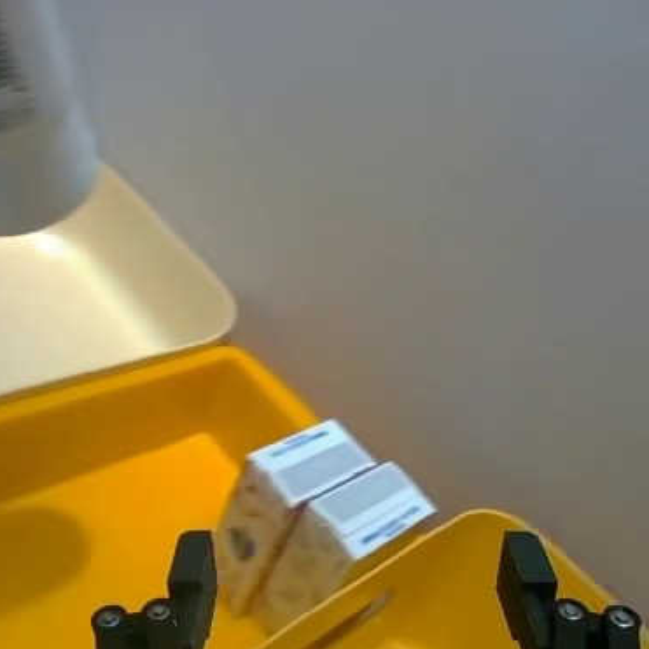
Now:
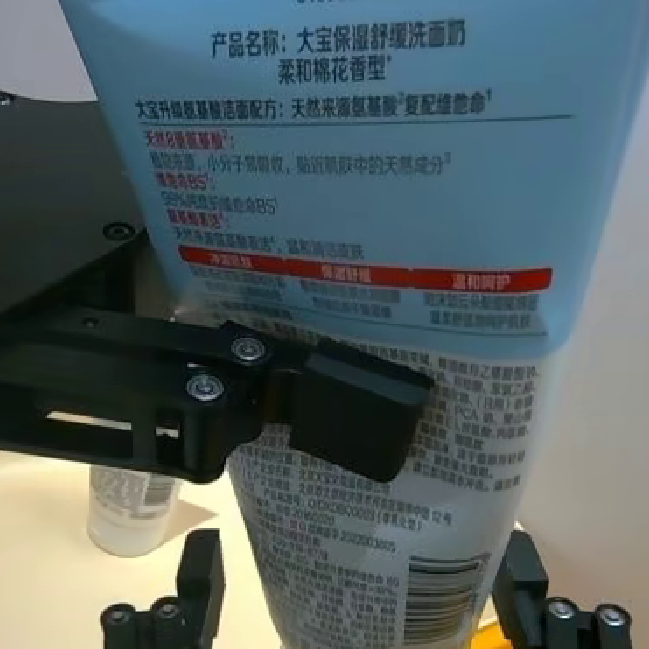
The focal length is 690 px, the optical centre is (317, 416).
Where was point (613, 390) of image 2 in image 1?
[275, 148]
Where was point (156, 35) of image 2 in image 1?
out of view
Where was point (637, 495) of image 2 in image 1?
[298, 237]
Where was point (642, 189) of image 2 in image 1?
out of view
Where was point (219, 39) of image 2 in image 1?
out of view
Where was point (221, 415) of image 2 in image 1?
out of view
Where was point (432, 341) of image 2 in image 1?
out of view
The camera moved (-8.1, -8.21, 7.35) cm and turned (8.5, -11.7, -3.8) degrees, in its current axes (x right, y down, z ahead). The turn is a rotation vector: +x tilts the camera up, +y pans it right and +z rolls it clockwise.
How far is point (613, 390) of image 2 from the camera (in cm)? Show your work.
Same point in image 1: (275, 148)
Lens distortion: small
With the camera's turn undone = (275, 148) rotated by (-8.5, 11.7, 3.8) degrees = (430, 261)
Disparity in x = 430 - 613 = -183 px
Pixels from centre = 430 - 317 = 113 px
Depth = (focal length · move right - pixels from centre · move ahead) / disparity = (690 · (-8.1) - 113 · 7.35) / (-183) = (-5589 - 830.55) / (-183) = -6419.55 / (-183) = 35.1 cm
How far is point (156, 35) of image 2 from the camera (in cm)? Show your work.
Same point in image 1: out of view, so can't triangulate
Depth ≈ 7.5 cm
